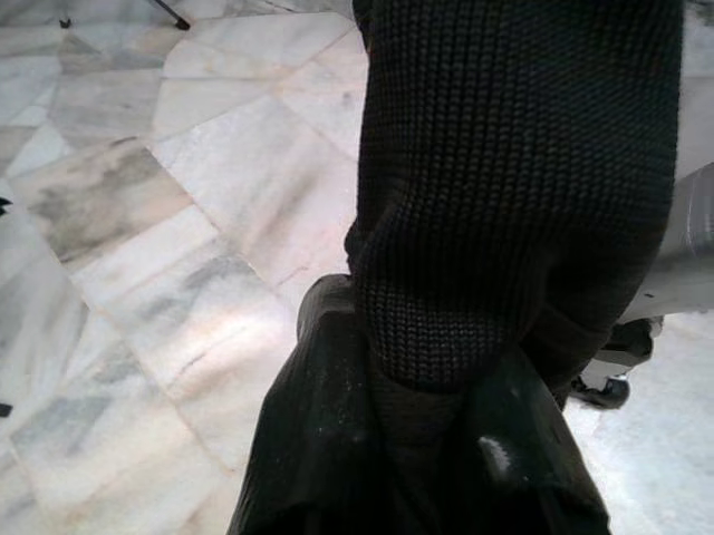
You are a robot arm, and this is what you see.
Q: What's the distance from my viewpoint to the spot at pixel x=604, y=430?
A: Somewhere near 26.8 in.
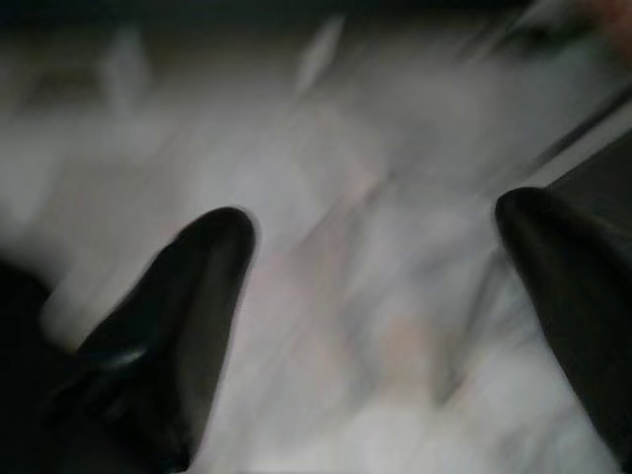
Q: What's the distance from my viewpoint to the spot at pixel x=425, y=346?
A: Somewhere near 29.7 in.
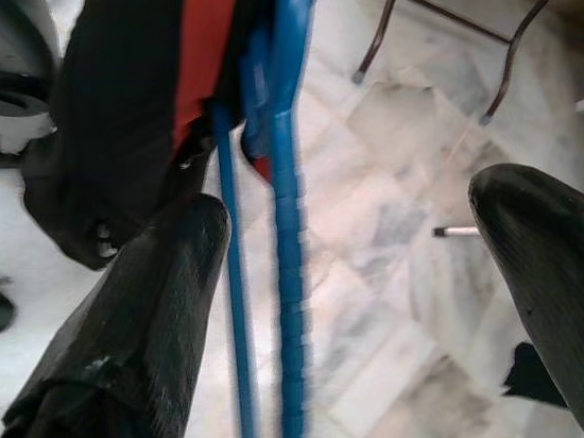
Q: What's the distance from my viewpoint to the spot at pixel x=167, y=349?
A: Somewhere near 2.5 in.
